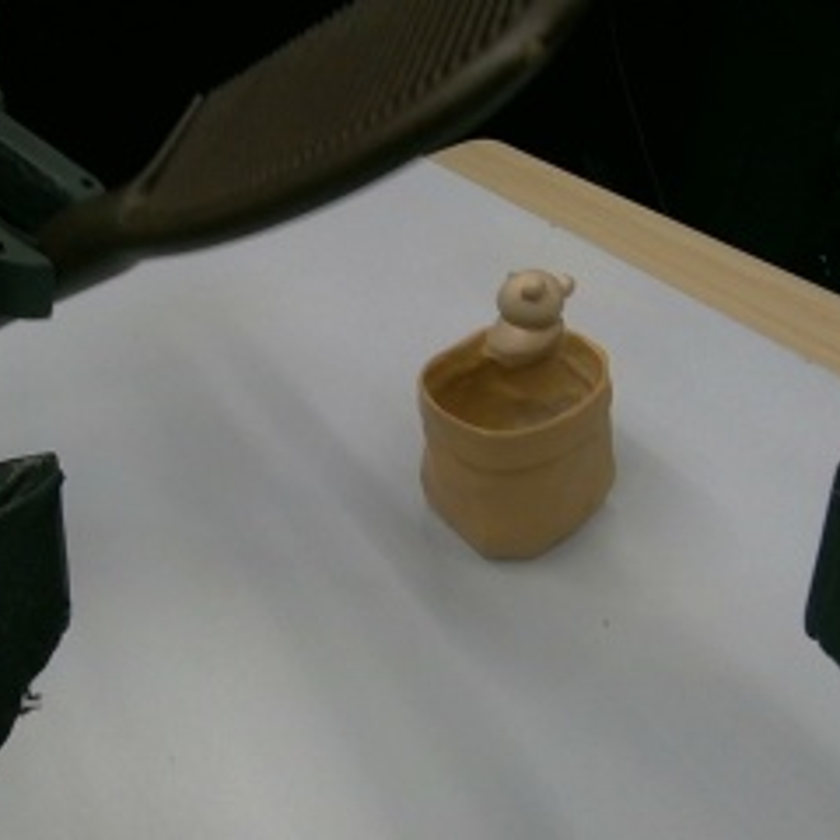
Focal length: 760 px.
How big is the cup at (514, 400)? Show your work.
Real size ≈ 11.6 cm
Endpoints: (509, 278), (521, 558)
Apparent size = sqrt((521 - 509)^2 + (558 - 278)^2) = 280 px
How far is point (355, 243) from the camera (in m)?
0.544
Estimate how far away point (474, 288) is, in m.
0.486
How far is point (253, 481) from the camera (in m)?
0.381
